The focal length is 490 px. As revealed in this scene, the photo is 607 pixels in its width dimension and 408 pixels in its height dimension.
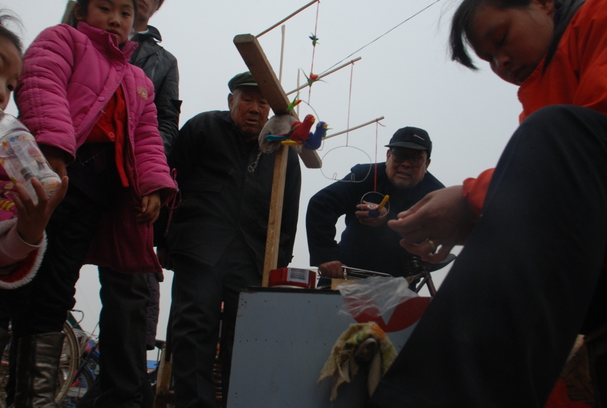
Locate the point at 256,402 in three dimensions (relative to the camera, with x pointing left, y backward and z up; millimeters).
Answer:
(122, -1274, -520)

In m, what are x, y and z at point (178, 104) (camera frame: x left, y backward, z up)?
(0.53, -2.10, 0.43)

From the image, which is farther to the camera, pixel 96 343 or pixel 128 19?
pixel 96 343

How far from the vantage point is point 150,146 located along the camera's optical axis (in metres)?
1.63

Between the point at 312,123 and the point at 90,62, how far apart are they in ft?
3.28

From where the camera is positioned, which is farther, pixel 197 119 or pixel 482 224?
pixel 197 119

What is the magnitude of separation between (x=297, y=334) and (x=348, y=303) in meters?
0.33

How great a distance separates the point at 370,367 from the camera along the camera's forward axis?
3.68ft

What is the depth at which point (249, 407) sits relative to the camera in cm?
127

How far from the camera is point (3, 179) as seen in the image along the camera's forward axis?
1.39 metres

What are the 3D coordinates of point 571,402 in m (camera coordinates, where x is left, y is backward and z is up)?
(-0.56, -1.00, -0.41)

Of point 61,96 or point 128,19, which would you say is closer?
point 61,96

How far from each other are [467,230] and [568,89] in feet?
1.10

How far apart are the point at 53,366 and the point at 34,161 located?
581mm

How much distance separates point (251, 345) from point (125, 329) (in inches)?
18.0

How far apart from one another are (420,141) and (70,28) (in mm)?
1663

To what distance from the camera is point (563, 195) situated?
0.54 meters

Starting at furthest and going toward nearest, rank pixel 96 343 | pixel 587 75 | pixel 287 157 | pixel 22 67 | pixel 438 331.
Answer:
1. pixel 96 343
2. pixel 287 157
3. pixel 22 67
4. pixel 587 75
5. pixel 438 331

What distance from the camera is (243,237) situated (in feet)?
6.75

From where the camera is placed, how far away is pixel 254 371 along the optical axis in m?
1.31

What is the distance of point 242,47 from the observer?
205 cm

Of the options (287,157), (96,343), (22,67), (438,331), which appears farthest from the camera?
(96,343)

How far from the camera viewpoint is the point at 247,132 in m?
2.30
